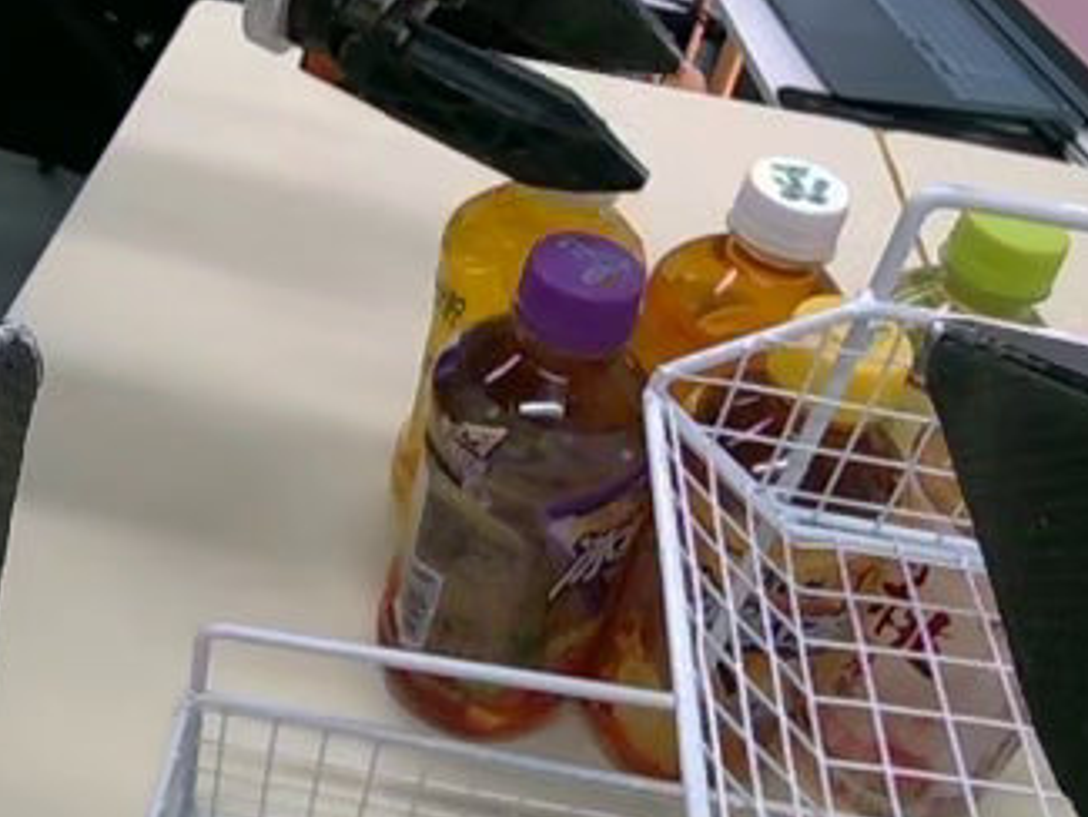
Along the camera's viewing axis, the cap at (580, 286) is 29.9 centimetres out.
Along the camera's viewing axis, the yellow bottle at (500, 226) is 35.4 centimetres out.
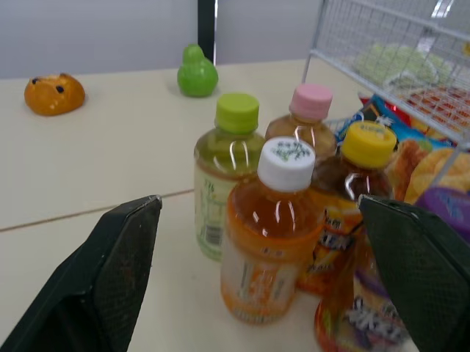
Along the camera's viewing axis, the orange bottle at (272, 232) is 16.1 centimetres out.
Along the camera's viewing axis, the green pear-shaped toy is 50.2 centimetres out.
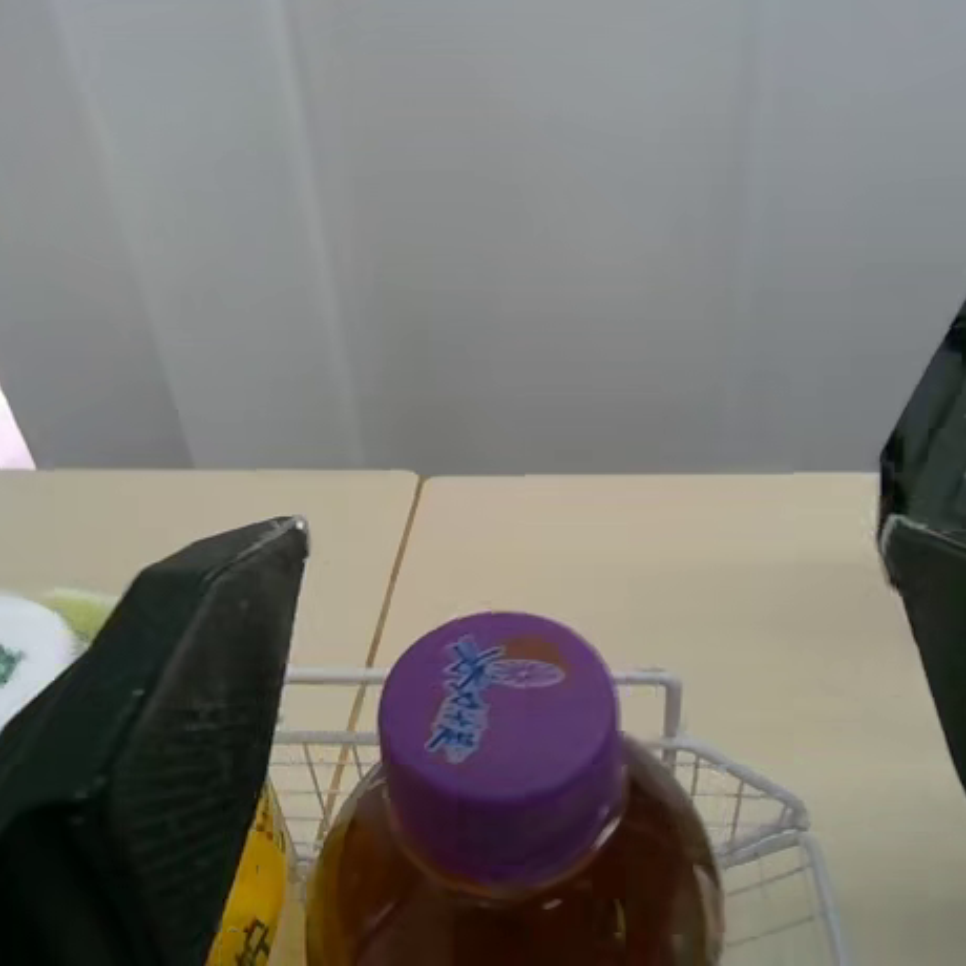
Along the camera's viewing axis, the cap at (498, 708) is 9.6 centimetres out.
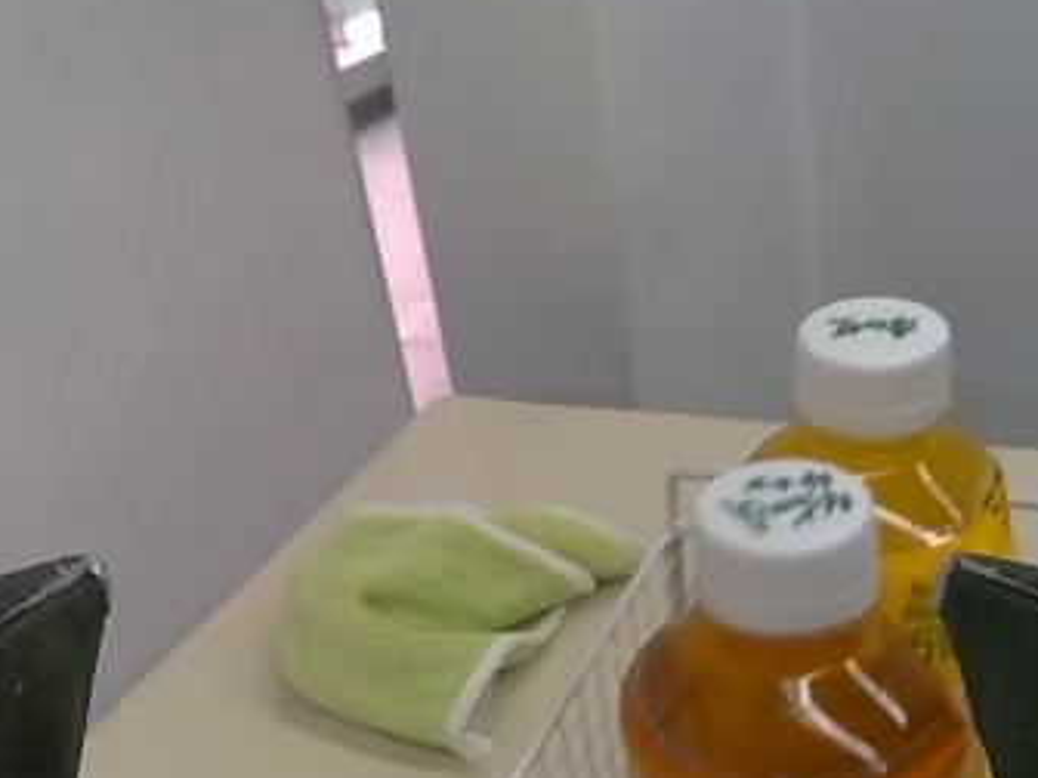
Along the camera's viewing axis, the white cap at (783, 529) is 19.8 centimetres out.
